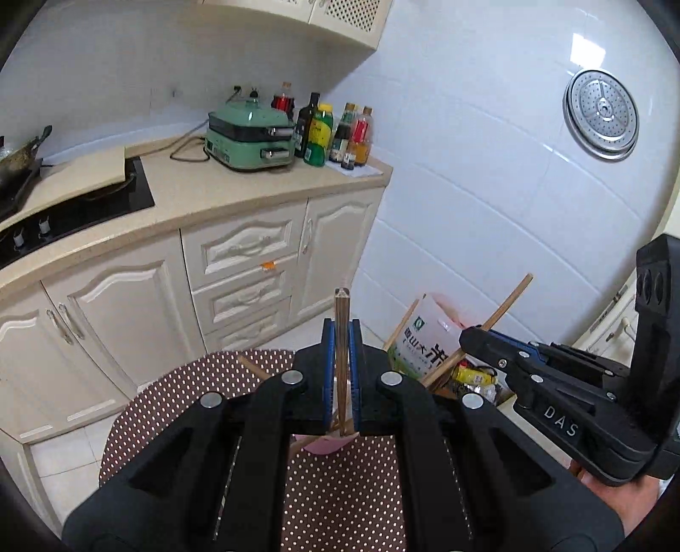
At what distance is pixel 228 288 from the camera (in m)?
0.768

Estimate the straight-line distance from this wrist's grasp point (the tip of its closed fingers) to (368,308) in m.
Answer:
1.255

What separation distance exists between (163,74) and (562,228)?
4.859 feet

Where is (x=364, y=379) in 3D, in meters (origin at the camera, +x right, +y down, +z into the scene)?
(0.007, 0.038, 0.080)

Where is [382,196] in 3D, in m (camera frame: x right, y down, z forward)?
(0.175, -0.279, 1.085)

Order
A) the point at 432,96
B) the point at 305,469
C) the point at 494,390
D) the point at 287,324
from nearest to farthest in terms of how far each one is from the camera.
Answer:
the point at 305,469 → the point at 432,96 → the point at 494,390 → the point at 287,324

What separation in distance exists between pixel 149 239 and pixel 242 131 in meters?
0.398

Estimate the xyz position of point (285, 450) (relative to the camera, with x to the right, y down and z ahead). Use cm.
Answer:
(-1.5, 4.9, 5.5)

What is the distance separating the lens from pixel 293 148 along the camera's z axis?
791mm

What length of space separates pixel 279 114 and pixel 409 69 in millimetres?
543

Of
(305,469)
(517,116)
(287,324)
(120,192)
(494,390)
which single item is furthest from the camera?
(287,324)

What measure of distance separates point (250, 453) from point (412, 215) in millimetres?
1042

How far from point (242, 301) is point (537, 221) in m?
1.027

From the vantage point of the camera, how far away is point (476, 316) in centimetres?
93.0

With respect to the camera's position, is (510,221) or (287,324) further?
(287,324)

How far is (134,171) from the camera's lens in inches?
22.57

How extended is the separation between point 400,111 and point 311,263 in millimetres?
697

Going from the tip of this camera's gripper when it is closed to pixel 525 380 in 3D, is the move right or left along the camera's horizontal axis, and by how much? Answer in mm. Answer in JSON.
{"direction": "right", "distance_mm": 83}

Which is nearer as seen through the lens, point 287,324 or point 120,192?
point 120,192

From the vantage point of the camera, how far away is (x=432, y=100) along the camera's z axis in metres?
0.787

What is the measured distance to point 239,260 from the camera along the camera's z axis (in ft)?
2.398

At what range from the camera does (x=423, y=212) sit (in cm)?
97.2

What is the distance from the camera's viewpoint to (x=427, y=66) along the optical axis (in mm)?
737

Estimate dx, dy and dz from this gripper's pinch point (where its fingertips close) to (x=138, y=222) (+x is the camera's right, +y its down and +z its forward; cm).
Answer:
(-44.4, -12.1, 31.4)

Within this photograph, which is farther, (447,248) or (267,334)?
(267,334)

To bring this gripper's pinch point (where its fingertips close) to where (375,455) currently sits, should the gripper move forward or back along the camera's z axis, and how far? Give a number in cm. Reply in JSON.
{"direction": "forward", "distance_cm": 17.4}

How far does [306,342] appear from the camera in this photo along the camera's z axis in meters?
1.233
